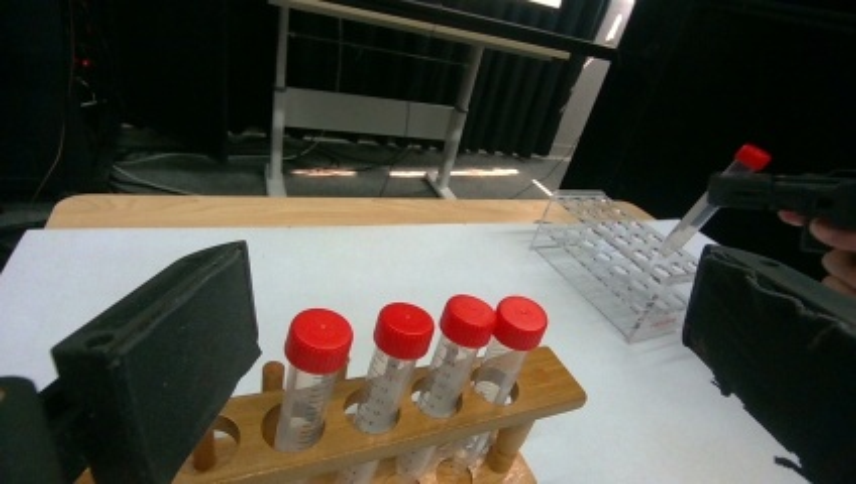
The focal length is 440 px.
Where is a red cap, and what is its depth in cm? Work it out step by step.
Position in the image: (319, 337)
Opposite edges: (310, 372), (326, 312)
Size in pixels = √((326 - 310)² + (372 - 312)²) = 62 px
True size ≈ 2.0 cm
Depth = focal length × true size / size in pixels = 440 × 2.0 / 62 = 14.2 cm
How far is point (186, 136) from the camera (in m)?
1.608
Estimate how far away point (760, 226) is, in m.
1.078
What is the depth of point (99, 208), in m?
0.415
